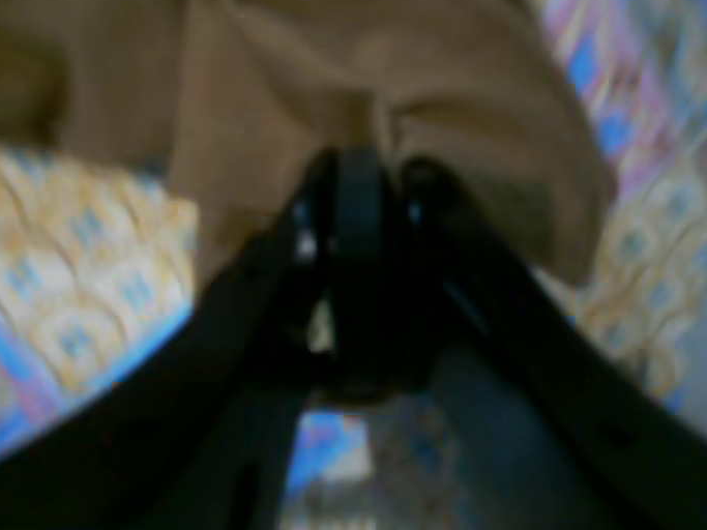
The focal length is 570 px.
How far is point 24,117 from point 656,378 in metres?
0.285

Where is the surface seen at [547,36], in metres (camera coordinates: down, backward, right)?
(-0.094, -0.225, 0.080)

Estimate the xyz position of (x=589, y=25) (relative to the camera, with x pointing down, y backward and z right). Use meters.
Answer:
(-0.101, -0.227, 0.099)

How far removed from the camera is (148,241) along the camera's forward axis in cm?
21.4

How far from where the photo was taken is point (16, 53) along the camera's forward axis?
0.180 metres

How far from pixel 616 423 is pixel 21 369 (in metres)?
0.218

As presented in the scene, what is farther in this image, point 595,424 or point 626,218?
point 626,218

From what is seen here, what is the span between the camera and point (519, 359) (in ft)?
0.215

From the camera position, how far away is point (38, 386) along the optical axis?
8.57 inches

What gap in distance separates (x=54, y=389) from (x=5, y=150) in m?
0.089

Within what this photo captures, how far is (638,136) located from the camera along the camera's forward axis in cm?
24.2

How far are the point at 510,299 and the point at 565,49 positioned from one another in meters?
0.193

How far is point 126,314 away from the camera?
8.58 inches

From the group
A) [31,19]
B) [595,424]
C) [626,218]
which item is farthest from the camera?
[626,218]

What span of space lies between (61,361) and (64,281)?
30mm

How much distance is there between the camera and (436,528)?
263 millimetres

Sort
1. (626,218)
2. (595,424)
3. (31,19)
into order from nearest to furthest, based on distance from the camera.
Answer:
1. (595,424)
2. (31,19)
3. (626,218)

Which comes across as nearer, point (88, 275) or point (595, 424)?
point (595, 424)

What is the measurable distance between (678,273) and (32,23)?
0.279m

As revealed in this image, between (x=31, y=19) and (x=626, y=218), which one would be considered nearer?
(x=31, y=19)

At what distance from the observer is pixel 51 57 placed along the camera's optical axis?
7.14 inches

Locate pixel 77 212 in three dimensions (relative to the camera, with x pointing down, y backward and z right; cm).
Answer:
(-1.9, -20.6, -9.9)

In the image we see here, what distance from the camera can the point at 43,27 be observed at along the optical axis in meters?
0.179
